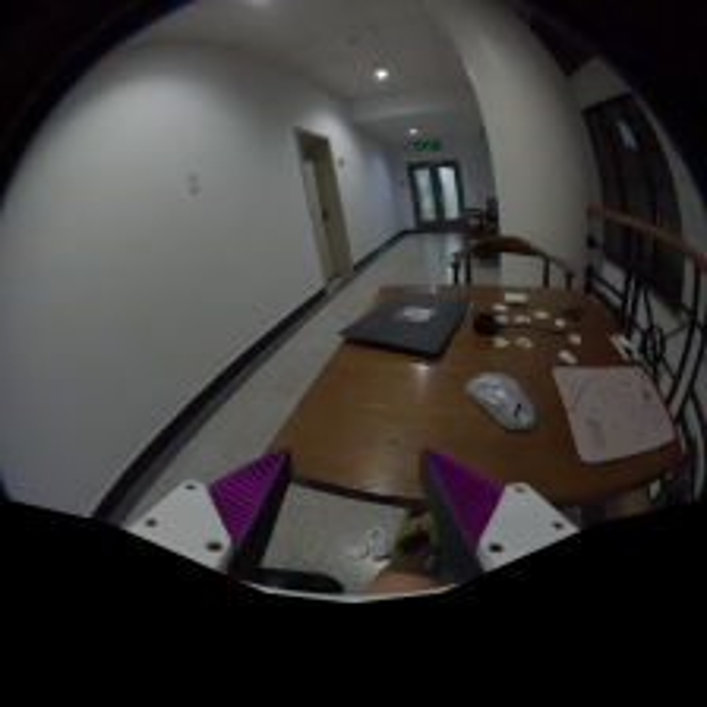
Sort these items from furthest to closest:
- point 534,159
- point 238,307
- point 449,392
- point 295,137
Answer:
1. point 295,137
2. point 238,307
3. point 534,159
4. point 449,392

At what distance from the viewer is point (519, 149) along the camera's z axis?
3.568 feet

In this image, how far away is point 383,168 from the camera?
5244mm

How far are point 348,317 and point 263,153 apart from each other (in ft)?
6.056

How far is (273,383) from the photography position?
1909 mm

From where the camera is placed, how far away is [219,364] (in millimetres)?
1874

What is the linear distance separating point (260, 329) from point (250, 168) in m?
1.441

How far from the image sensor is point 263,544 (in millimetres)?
85

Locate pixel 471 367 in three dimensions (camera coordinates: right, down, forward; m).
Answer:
(0.208, 0.027, 0.458)

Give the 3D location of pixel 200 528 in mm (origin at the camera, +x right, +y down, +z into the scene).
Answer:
(-51, 58, 66)

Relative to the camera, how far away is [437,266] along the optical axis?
3.855 meters

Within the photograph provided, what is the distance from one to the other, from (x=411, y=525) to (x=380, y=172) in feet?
20.463

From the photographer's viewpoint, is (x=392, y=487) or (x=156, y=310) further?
(x=156, y=310)

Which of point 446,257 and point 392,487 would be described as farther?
point 446,257

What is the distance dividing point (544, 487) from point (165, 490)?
1.670 meters

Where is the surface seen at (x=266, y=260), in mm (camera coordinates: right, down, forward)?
(-776, -820, 2280)

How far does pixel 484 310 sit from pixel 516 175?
1.364 meters

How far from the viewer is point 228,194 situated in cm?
169.8

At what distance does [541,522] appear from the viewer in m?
0.064

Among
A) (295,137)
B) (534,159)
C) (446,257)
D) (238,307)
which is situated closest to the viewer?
(534,159)

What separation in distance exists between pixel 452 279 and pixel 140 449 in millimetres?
1952

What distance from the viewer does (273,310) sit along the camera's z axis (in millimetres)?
2444
